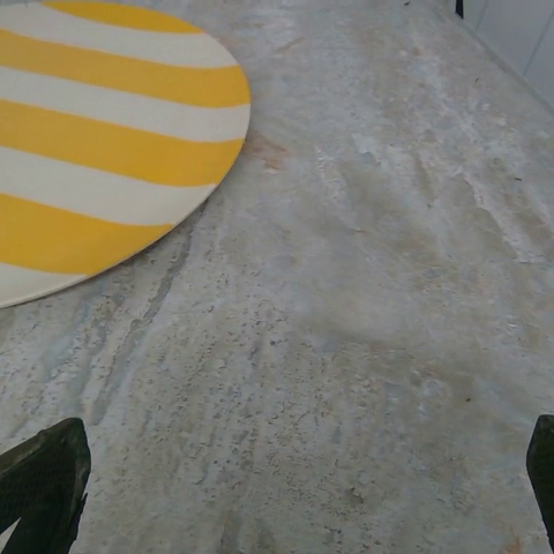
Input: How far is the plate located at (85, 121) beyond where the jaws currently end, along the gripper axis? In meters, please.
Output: Estimated 0.188 meters.
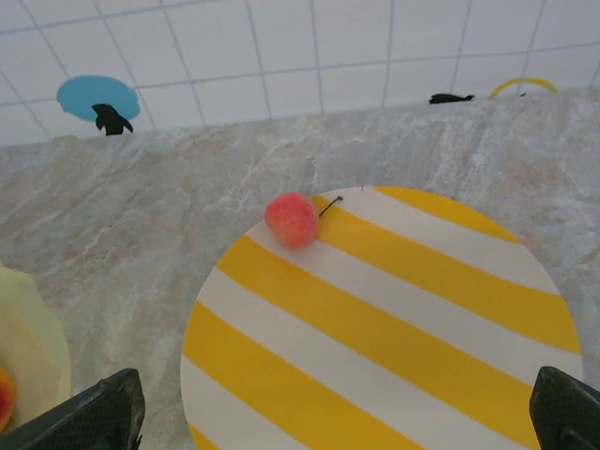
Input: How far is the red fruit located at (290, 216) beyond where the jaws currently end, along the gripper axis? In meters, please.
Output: Estimated 0.195 meters.
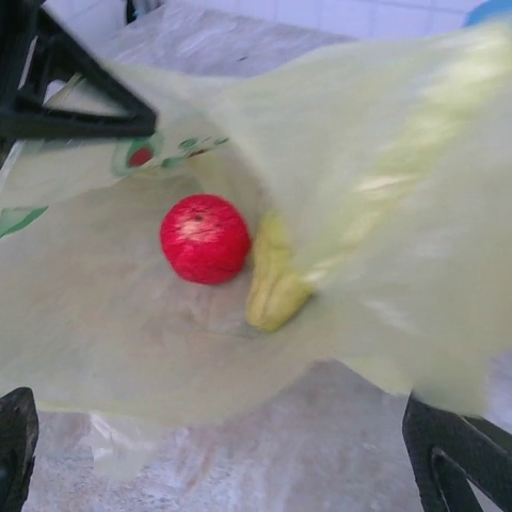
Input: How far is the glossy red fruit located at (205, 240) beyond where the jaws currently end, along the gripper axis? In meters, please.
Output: Estimated 0.183 meters.
